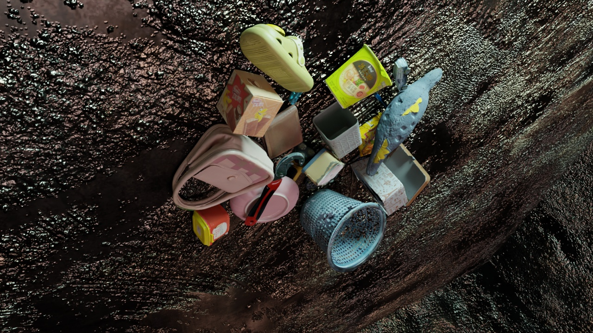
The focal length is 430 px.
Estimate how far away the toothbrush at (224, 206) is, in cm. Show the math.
Opposite edges: (224, 201), (228, 231)
Actual span parallel to the image plane ≈ 8.2 cm
Apparent span = √((228 - 224)² + (231 - 201)²) = 30 px
Distance = focal length × actual span / apparent span = 430 × 8.2 / 30 = 117.5 cm
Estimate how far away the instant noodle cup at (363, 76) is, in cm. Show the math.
Opposite edges: (333, 94), (380, 62)
Actual span parallel to the image plane ≈ 13.0 cm
Apparent span = √((380 - 333)² + (94 - 62)²) = 57 px
Distance = focal length × actual span / apparent span = 430 × 13.0 / 57 = 98.1 cm
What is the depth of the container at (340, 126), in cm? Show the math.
Opposite edges: (325, 109), (354, 149)
Actual span parallel to the image plane ≈ 12.7 cm
Apparent span = √((354 - 325)² + (149 - 109)²) = 49 px
Distance = focal length × actual span / apparent span = 430 × 12.7 / 49 = 111.4 cm
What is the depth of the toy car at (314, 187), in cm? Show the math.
Opposite edges: (305, 182), (334, 180)
Actual span parallel to the image plane ≈ 8.6 cm
Apparent span = √((334 - 305)² + (182 - 180)²) = 29 px
Distance = focal length × actual span / apparent span = 430 × 8.6 / 29 = 127.5 cm
